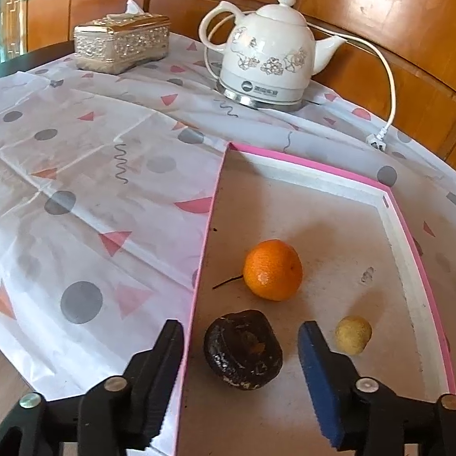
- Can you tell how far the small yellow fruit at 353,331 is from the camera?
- 17.5 cm
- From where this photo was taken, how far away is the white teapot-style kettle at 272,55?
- 35.4 cm
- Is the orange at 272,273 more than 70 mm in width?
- No
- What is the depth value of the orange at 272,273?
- 17.8 cm
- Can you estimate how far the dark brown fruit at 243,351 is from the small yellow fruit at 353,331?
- 7.6 cm
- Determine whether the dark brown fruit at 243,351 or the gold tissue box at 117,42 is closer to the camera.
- The dark brown fruit
